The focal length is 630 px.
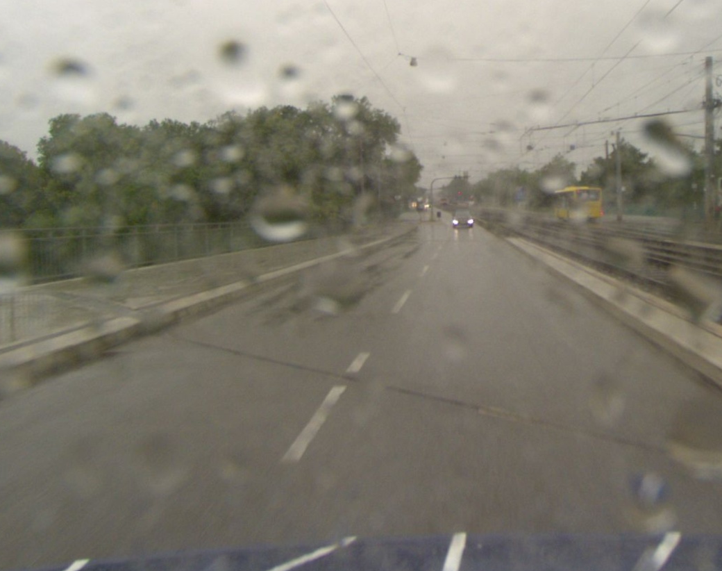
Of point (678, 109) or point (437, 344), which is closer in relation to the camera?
point (437, 344)

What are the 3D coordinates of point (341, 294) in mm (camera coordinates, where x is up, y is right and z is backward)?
(-166, -282, -13421)

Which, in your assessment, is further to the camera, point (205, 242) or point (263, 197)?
point (263, 197)

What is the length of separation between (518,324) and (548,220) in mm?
48205

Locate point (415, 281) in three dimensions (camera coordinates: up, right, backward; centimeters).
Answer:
(11, 143, -1540)

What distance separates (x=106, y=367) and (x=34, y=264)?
7.60 m

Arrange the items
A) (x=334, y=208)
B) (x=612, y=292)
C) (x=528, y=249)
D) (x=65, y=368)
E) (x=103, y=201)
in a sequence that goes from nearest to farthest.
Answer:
(x=65, y=368)
(x=612, y=292)
(x=528, y=249)
(x=334, y=208)
(x=103, y=201)

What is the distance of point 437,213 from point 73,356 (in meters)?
69.3

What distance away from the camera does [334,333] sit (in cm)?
920

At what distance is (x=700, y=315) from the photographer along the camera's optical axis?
868cm

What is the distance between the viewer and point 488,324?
8962 millimetres

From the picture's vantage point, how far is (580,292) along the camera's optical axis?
11.2 metres

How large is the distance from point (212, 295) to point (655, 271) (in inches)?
392

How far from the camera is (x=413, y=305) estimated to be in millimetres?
11411

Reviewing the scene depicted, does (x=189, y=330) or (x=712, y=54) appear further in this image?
(x=712, y=54)

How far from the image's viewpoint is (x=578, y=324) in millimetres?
8496

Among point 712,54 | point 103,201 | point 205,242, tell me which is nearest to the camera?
point 205,242

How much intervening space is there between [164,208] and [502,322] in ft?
147

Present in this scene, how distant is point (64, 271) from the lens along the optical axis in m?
15.6

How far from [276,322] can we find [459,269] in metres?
8.80

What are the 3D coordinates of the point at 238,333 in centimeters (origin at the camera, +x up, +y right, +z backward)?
(-65, -167, -975)

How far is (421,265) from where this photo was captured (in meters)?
19.5

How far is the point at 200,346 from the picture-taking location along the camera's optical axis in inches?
350
